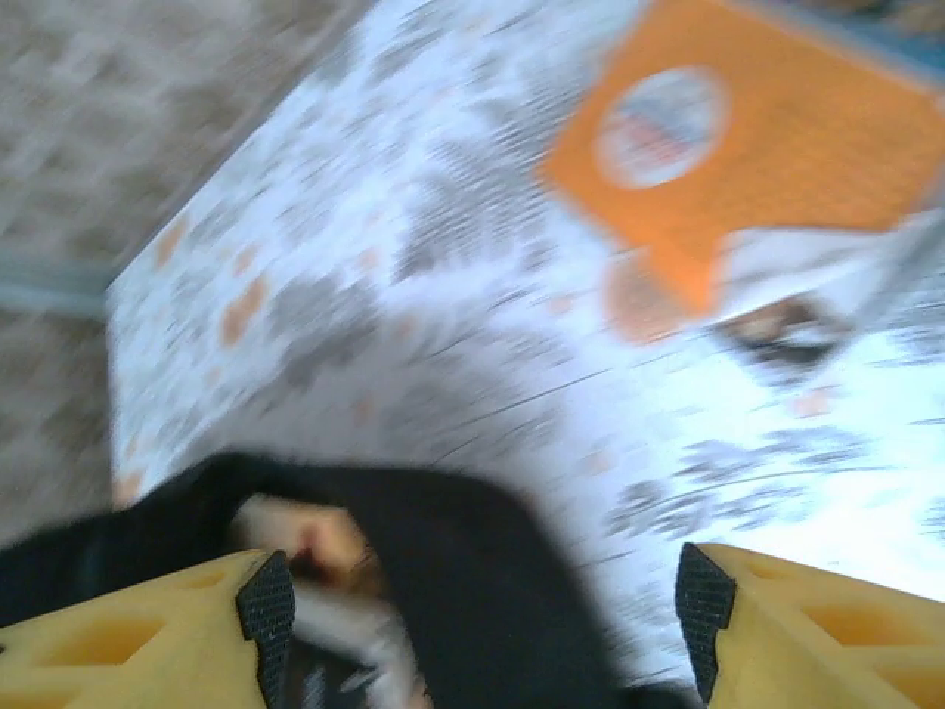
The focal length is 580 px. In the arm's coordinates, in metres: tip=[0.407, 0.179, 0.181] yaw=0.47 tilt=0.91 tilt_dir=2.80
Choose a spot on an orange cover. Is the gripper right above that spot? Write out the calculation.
Orange cover: pixel (727, 124)
Spot straight below the gripper: (767, 500)
Offset right in the picture ≈ 0.003 m
Offset up in the picture ≈ 0.144 m
Picture right, in the arm's axes = (cos(yaw), sin(yaw)) = (cos(0.47), sin(0.47)) = (0.892, 0.453)
Picture up, in the arm's axes = (-sin(yaw), cos(yaw)) = (-0.453, 0.892)
Move = offset right · picture right + offset up · picture up = 0.003 · (0.892, 0.453) + 0.144 · (-0.453, 0.892) = (-0.063, 0.130) m
Goal = tip + move = (0.407, 0.179) + (-0.063, 0.130) = (0.344, 0.309) m
Distance to move = √((-0.063)² + 0.130²) = 0.144 m
Lined up (within 0.02 m)? 0.144 ≥ 0.02, so no
